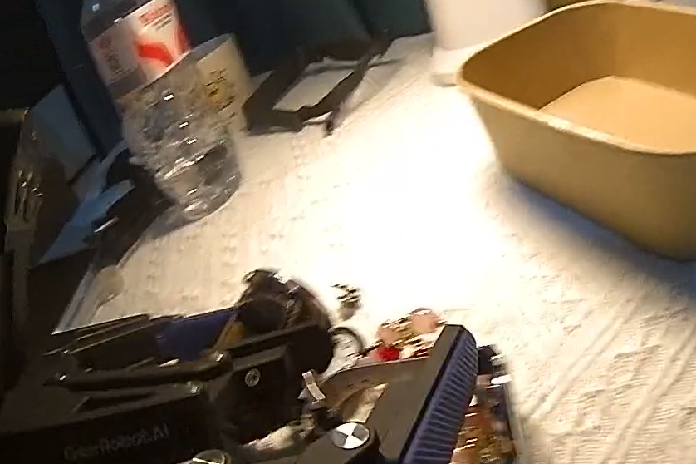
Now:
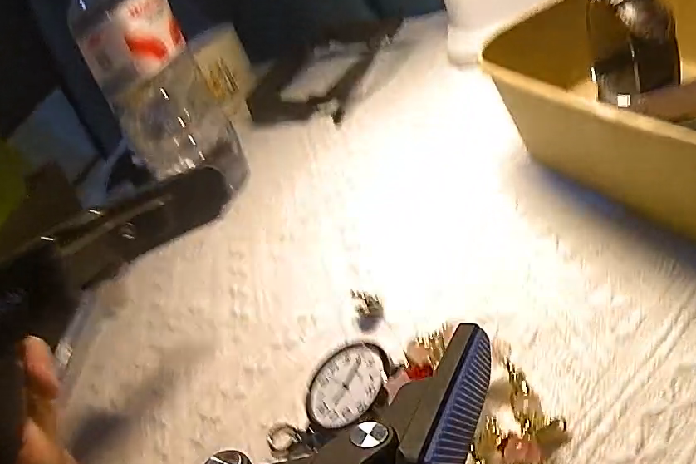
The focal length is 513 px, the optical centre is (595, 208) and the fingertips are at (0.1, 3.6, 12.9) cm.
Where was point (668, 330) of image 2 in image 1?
[611, 322]
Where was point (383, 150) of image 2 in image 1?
[368, 158]
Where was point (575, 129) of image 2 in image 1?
[542, 143]
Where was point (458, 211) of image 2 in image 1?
[434, 216]
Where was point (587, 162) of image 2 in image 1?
[552, 174]
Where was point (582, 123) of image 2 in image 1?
[548, 137]
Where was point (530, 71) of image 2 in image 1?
[504, 90]
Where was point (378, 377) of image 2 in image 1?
[352, 360]
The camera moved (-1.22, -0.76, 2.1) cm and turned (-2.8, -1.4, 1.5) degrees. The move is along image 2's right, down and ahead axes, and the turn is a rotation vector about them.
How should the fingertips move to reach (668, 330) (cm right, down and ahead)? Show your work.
Same point in image 1: (611, 322)
Lens distortion: small
Corrected for the turn = (611, 322) rotated by (2.8, 1.4, -1.5) degrees = (626, 295)
Disparity in x = 626 − 668 = -42 px
Pixels from centre = 626 − 595 = 31 px
Depth = (focal length × move right − pixels from centre × move ahead) ÷ disparity = (513 × (-1.22) − 31 × 2.1) ÷ (-42) = (-625.86 − 65.1) ÷ (-42) = -690.96 ÷ (-42) = 16.5 cm
Right of the camera = (x − centre x) × depth ÷ focal length = (668 − 595) × 16.5 ÷ 513 = 2.3 cm
Down from the camera = (y − centre y) × depth ÷ focal length = (330 − 208) × 16.5 ÷ 513 = 3.9 cm
Offset = (right, down, depth) − fingertips = (2.3, 3.9, 16.5) − (0.1, 3.6, 12.9) = (2.2, 0.3, 3.6) cm
Would the fingertips close on that exact spot? no
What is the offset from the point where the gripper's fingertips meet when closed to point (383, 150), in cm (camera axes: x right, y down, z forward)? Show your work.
Same point in image 1: (368, 158)
Lens distortion: too large to triangulate
Depth ≈ 27.7 cm
Right of the camera ≈ -12.3 cm
Down from the camera ≈ -3.4 cm
Offset = (right, down, depth) − fingertips = (-12.3, -3.4, 27.7) − (0.1, 3.6, 12.9) = (-12.4, -7.0, 14.8) cm
Would the fingertips close on that exact spot? no
